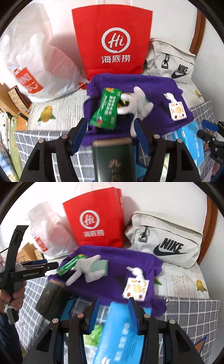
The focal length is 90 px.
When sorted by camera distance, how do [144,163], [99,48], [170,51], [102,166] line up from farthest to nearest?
[170,51], [99,48], [144,163], [102,166]

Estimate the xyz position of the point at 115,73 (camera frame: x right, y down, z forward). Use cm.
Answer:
(1.8, -8.9, 31.2)

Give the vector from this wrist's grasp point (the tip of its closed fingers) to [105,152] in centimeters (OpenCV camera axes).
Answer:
(-0.9, 6.8, 0.5)

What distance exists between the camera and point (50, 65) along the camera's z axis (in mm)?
166

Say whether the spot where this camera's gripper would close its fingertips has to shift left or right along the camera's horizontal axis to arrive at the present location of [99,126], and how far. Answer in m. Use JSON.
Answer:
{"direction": "left", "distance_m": 0.023}

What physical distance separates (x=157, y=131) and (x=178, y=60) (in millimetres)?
308

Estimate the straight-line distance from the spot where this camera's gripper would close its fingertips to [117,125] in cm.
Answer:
9.8

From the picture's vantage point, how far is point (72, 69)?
10.14 inches

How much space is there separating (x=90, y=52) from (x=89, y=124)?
0.208 m

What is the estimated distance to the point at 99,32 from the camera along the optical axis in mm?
184

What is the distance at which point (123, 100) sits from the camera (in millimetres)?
232

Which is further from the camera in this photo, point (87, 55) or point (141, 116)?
point (87, 55)

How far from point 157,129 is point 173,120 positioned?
0.233 feet

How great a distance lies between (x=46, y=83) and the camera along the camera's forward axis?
0.615 feet

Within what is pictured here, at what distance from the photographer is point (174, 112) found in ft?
0.759

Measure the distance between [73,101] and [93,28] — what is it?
0.237 m

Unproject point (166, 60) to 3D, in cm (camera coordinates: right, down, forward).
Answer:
(22.7, -15.1, 27.3)

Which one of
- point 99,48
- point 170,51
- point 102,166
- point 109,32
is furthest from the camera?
point 170,51

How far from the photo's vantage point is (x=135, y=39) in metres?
0.211

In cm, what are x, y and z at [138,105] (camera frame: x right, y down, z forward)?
(6.6, 1.9, 19.9)

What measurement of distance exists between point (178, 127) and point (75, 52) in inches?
18.32

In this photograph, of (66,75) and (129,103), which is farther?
(66,75)

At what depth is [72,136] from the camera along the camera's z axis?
0.238 ft

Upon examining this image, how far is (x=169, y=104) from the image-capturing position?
250 millimetres

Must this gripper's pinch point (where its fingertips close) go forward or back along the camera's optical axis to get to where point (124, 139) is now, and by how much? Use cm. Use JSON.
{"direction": "forward", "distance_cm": 2.2}

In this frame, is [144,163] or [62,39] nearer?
[144,163]

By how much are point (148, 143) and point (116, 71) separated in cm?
27.8
